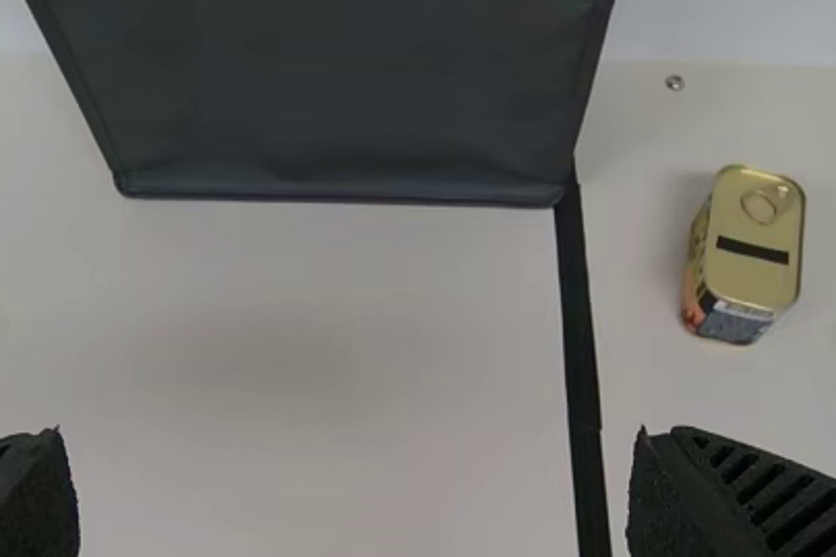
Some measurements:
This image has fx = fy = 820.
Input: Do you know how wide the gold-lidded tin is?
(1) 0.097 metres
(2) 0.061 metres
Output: (2)
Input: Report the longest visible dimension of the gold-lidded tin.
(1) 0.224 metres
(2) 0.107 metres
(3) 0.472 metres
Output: (2)
